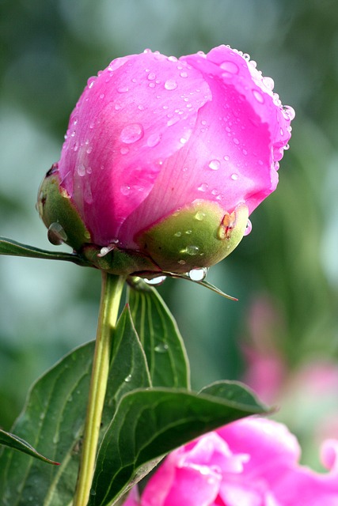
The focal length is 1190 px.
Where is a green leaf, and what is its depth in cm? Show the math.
Pixel: (160, 431)
Endpoints: (95, 472), (239, 385)
Size in the image = √((239 − 95)² + (472 − 385)²) = 168 px
True size ≈ 3.0 cm
Depth = focal length × true size / size in the image = 1190 × 3.0 / 168 = 21.2 cm
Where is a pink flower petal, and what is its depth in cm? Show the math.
Pixel: (222, 145)
Endpoints: (131, 247), (261, 77)
Size in the image = √((261 − 131)² + (247 − 77)²) = 214 px
True size ≈ 4.0 cm
Depth = focal length × true size / size in the image = 1190 × 4.0 / 214 = 22.2 cm
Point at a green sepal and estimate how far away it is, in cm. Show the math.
Pixel: (194, 236)
Endpoints: (143, 252), (247, 220)
Size in the image = √((247 − 143)² + (252 − 220)²) = 109 px
True size ≈ 2.0 cm
Depth = focal length × true size / size in the image = 1190 × 2.0 / 109 = 21.8 cm
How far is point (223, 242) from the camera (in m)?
0.226
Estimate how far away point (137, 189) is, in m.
0.221
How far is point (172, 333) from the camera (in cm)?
25.3
